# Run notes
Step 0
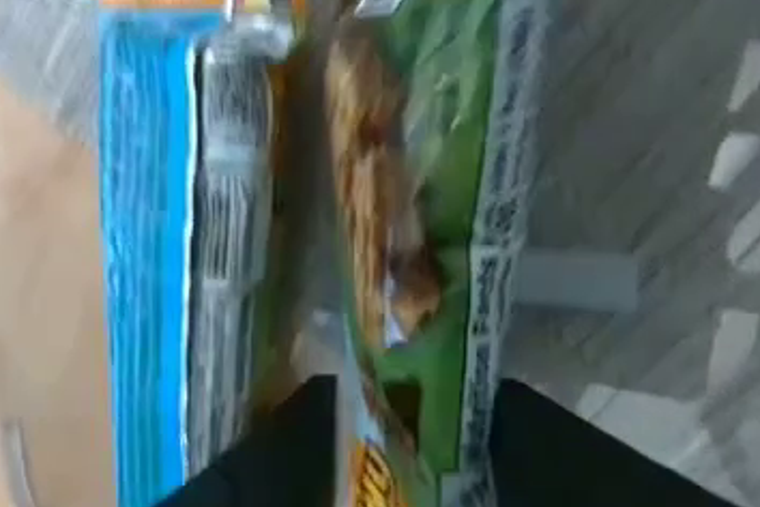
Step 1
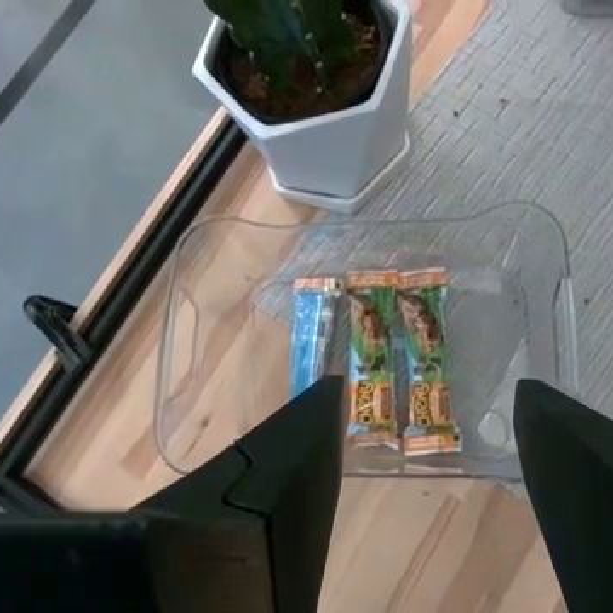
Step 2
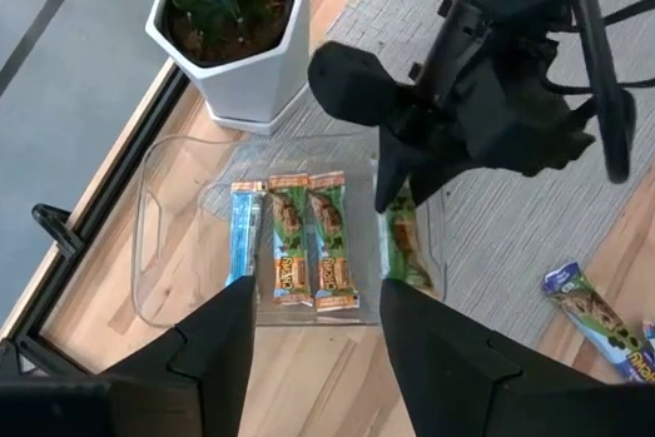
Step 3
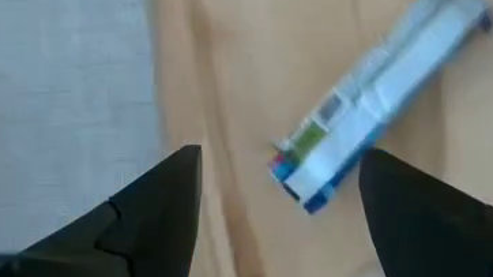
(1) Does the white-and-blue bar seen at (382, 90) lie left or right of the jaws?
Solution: right
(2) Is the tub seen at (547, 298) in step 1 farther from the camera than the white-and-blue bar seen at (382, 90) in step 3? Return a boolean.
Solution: true
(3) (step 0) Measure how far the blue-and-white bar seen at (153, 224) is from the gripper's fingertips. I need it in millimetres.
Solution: 55 millimeters
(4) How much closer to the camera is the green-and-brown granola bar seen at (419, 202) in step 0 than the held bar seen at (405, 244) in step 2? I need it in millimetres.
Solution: 235 millimeters
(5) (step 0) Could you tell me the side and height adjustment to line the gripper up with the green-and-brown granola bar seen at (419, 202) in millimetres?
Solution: 3 millimeters left, then 36 millimeters up
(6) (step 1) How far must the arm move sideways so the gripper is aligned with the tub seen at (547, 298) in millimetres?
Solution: 116 millimeters right
